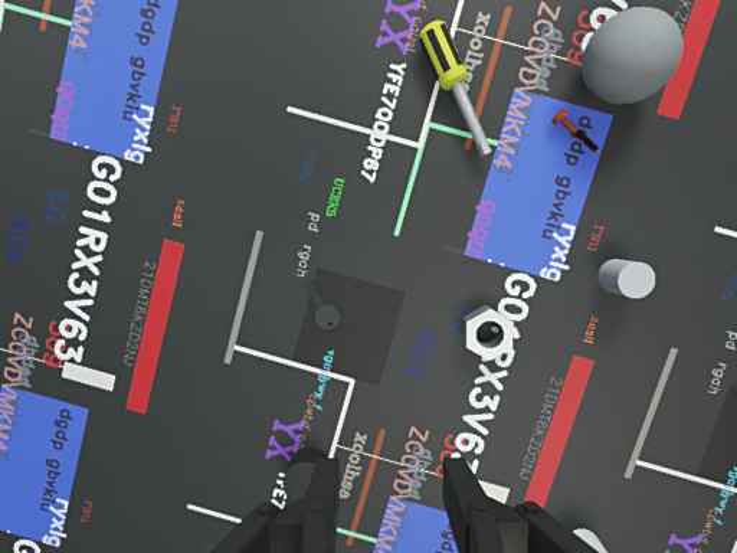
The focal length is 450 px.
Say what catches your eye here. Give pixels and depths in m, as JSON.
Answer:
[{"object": "cylinder", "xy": [626, 278], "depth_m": 0.360}, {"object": "bolt", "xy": [573, 128], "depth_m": 0.373}, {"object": "ball", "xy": [632, 55], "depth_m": 0.316}, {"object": "screwdriver", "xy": [451, 75], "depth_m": 0.360}, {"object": "key", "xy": [323, 310], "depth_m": 0.405}, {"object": "cap", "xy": [300, 471], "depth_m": 0.396}]

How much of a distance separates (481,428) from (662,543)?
20.2cm

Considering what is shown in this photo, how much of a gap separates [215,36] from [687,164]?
41.8cm

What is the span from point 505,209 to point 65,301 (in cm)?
40.9

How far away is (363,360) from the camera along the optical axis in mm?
411

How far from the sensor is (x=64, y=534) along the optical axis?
0.441 metres

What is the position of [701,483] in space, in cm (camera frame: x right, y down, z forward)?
(30.4, 18.9, 41.1)

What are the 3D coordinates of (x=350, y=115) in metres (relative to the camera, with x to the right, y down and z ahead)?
(-0.016, -0.139, 0.389)

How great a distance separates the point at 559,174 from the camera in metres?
0.387

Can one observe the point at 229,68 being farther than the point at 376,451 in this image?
No

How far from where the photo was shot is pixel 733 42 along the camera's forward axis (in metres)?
0.371

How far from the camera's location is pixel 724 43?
371 mm

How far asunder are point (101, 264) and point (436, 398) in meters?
0.330

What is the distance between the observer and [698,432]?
1.333 ft

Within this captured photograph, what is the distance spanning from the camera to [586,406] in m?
0.408

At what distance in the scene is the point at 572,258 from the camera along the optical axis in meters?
0.394

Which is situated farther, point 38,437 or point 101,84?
point 38,437
